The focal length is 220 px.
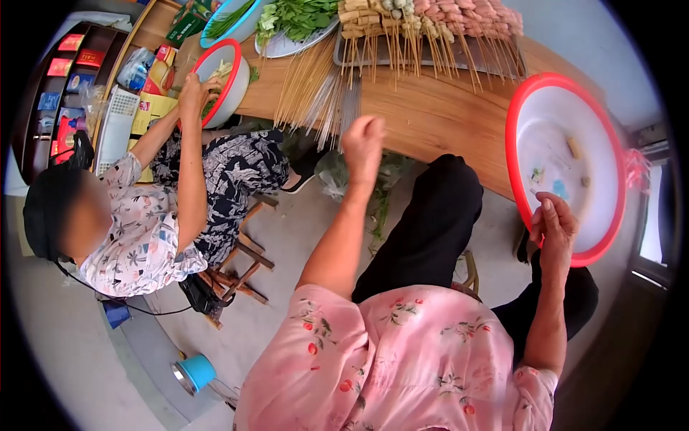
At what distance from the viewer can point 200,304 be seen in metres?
0.713

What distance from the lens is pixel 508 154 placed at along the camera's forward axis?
271 mm

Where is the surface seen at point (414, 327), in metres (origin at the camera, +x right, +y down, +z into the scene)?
(0.097, 0.148, 0.251)

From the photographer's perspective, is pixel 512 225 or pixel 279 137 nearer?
pixel 279 137

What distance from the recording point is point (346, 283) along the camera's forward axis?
34.0 centimetres

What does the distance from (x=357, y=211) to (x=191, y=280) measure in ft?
2.691

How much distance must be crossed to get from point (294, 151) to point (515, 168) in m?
0.825

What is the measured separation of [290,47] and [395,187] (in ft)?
1.910

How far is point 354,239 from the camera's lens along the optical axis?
1.154 ft

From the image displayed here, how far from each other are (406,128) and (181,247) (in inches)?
22.75

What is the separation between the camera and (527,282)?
1.808 ft

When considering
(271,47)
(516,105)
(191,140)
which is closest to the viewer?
(516,105)

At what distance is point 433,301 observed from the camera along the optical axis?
0.287 metres

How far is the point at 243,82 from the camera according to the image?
56.4 centimetres

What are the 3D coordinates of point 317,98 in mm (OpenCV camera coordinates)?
(-59, -299, 515)

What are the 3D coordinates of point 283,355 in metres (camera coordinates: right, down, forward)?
(-0.054, 0.133, 0.173)

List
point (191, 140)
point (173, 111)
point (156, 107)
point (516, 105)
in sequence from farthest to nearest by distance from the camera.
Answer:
point (156, 107) → point (173, 111) → point (191, 140) → point (516, 105)

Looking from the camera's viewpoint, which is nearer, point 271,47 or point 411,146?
point 411,146

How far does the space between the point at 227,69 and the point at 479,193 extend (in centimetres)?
88.1

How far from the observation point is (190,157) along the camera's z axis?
0.387m

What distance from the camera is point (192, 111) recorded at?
364mm

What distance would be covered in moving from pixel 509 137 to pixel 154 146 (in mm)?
933

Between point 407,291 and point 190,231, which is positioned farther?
point 190,231
